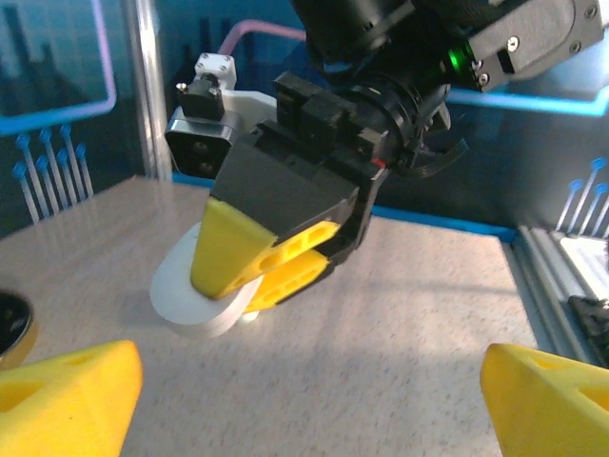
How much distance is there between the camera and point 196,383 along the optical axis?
0.329 meters

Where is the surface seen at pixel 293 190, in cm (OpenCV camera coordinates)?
(-0.5, -1.6, 15.6)

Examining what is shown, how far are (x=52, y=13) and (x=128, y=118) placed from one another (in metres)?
0.209

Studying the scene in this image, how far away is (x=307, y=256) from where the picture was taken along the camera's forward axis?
19.4cm

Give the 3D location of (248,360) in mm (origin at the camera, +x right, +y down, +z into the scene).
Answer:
(-54, 127, 356)

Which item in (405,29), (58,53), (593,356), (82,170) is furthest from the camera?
(82,170)

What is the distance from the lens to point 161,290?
159 millimetres

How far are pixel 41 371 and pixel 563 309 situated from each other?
21.00 inches

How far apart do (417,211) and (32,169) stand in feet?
2.109

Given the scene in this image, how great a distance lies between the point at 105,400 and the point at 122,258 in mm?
467

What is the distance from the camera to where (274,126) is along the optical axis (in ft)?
0.593

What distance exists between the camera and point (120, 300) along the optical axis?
0.421 m

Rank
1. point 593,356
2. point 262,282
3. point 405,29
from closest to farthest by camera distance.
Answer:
point 262,282
point 405,29
point 593,356

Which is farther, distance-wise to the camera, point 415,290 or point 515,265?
point 515,265

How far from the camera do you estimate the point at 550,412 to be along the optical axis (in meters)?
0.068

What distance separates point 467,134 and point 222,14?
47.3 centimetres

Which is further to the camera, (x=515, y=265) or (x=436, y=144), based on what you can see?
(x=436, y=144)

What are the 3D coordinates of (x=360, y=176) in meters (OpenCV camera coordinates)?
(0.025, -0.023, 0.165)

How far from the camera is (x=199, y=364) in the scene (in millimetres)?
348

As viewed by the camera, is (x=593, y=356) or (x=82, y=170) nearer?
(x=593, y=356)

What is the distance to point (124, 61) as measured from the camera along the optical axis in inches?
26.85

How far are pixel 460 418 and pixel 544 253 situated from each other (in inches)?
14.81

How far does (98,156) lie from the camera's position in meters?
0.669
